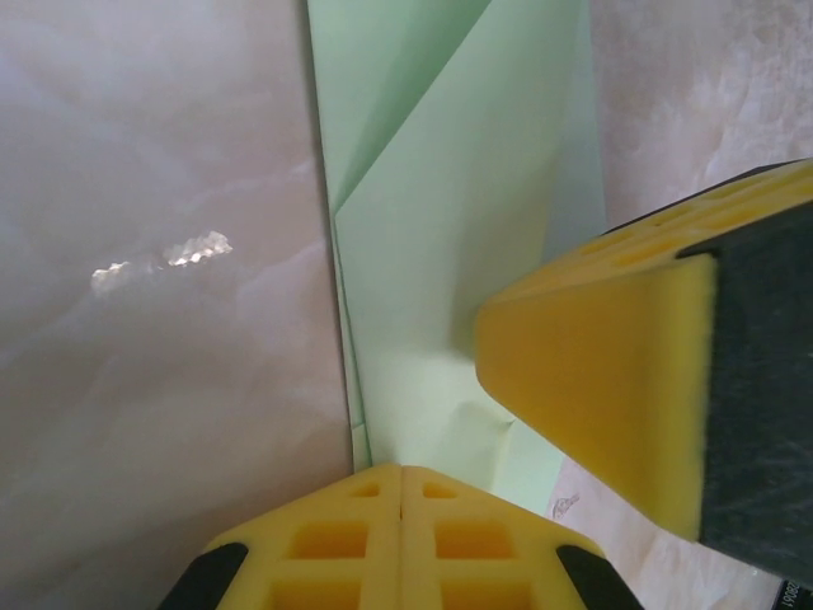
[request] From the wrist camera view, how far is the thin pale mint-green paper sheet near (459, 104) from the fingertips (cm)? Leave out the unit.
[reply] 7.7
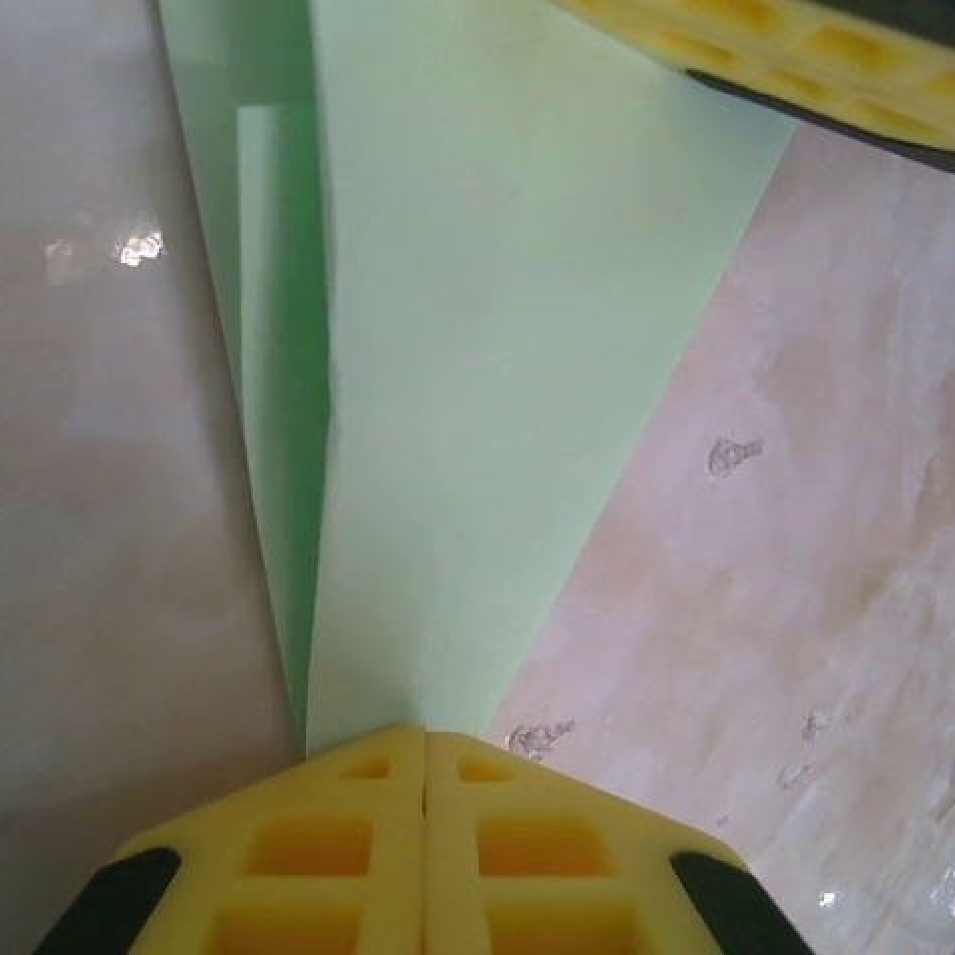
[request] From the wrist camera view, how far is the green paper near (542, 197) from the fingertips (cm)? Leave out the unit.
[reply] 6.9
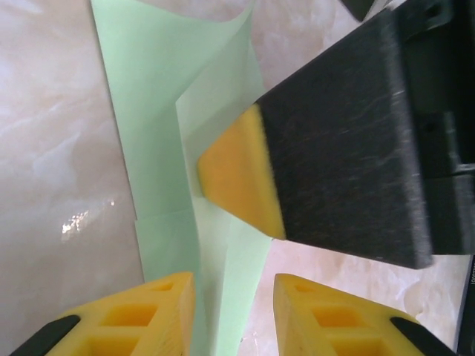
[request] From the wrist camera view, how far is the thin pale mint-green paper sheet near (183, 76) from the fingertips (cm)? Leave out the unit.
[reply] 10.4
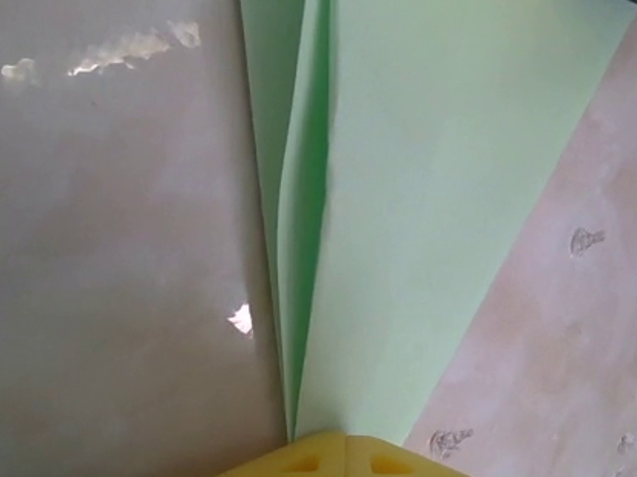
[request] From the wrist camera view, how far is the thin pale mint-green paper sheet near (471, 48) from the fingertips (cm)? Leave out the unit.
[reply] 6.9
